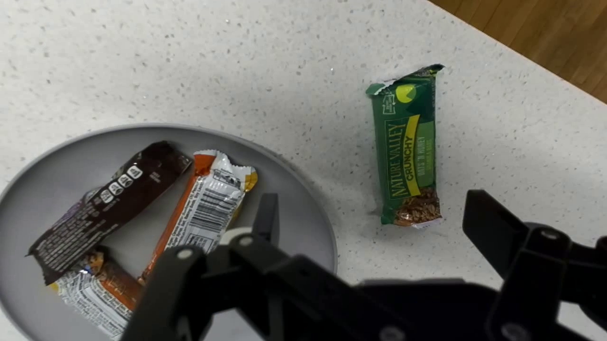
longest side of the dark brown bar seen at x=114, y=208 (mm):
126
the dark brown bar seen at x=114, y=208_width (mm):
31
the grey plate seen at x=304, y=227 depth (mm):
287
estimated depth of the dark brown bar seen at x=114, y=208 (mm):
230
